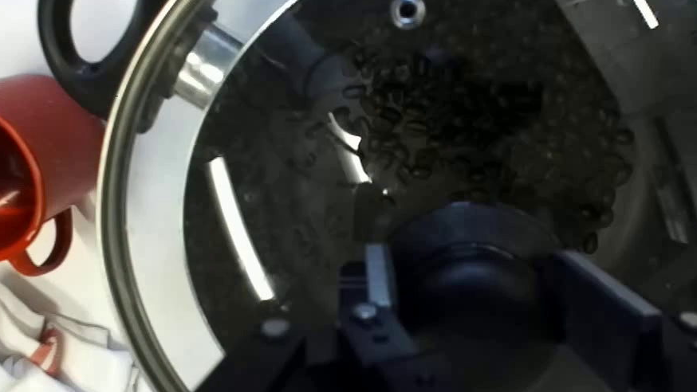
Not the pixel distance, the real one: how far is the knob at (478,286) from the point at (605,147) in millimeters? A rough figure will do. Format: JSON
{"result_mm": 86}
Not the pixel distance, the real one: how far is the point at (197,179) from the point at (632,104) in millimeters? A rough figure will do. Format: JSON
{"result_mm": 152}
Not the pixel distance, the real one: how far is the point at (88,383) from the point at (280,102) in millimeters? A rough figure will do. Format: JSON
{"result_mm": 313}
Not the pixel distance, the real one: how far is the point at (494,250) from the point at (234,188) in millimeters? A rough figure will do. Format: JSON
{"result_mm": 96}
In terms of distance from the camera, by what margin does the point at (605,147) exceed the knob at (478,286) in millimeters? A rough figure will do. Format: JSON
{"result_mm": 52}
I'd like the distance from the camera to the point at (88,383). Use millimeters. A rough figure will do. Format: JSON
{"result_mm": 413}
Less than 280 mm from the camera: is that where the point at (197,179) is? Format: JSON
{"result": true}
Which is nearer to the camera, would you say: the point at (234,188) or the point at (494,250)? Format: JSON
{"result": "point at (494,250)"}
